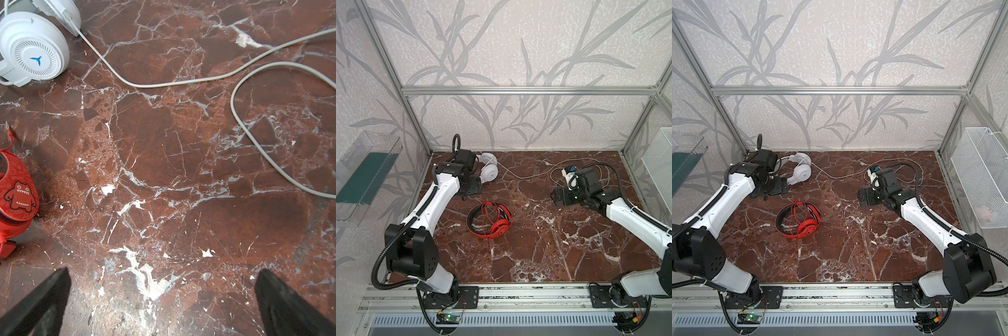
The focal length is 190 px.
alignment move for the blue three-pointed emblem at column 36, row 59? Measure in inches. Adjust 7.7 inches to the left and 3.9 inches up.
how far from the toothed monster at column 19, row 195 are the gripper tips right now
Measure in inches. Approximately 9.5 inches.
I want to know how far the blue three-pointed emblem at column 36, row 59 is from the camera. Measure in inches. It's roughly 12.1 inches from the lens.
